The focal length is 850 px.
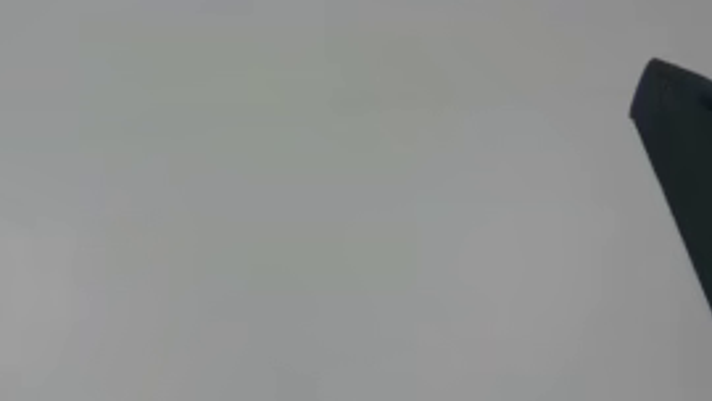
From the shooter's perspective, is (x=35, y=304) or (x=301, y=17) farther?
(x=301, y=17)

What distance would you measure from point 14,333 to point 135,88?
0.372 ft

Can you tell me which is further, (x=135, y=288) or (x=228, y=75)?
(x=228, y=75)

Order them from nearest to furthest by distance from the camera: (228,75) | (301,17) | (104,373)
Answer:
(104,373) < (228,75) < (301,17)

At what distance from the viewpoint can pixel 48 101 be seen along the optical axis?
0.32m

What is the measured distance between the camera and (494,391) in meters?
0.26

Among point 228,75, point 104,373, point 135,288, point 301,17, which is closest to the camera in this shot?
point 104,373

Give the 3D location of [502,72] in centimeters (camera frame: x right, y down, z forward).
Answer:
(5.7, -5.1, 34.8)

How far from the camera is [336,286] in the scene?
0.27 meters

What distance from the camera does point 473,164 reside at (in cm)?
31.4

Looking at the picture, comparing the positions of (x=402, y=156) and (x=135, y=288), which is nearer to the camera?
(x=135, y=288)

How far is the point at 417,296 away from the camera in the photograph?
0.28 metres

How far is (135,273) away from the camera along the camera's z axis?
0.27 meters

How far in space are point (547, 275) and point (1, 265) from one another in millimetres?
175

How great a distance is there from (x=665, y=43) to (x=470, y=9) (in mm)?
80

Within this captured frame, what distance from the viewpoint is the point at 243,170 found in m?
0.30

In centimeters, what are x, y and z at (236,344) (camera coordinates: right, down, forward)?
(-3.6, 4.3, 25.7)

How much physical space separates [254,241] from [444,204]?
67mm

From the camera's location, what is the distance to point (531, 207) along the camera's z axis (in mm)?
303

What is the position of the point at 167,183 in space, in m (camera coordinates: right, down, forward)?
(-0.067, -0.006, 0.295)

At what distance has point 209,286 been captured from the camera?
269 millimetres

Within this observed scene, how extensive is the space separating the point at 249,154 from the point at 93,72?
0.253 ft

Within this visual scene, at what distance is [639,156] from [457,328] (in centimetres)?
10.4
